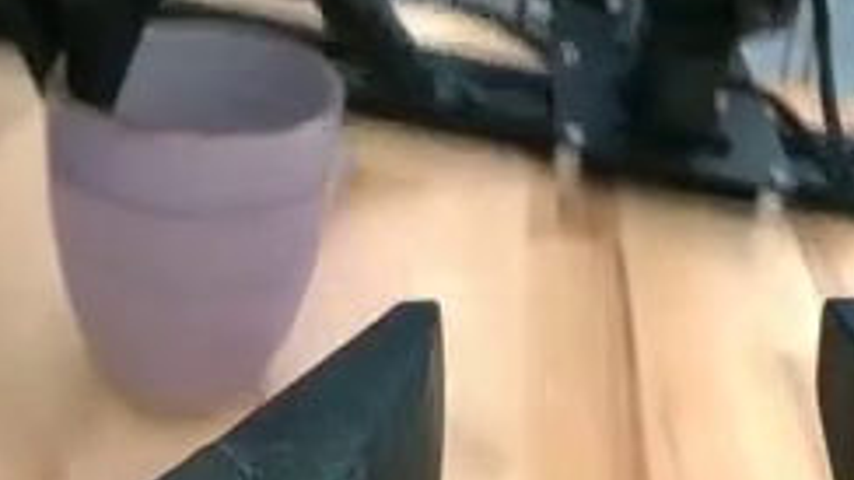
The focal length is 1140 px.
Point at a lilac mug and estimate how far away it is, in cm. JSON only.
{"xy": [187, 225], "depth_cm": 33.4}
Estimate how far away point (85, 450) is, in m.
0.346
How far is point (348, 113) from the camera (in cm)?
57.4
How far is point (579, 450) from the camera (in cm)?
40.1
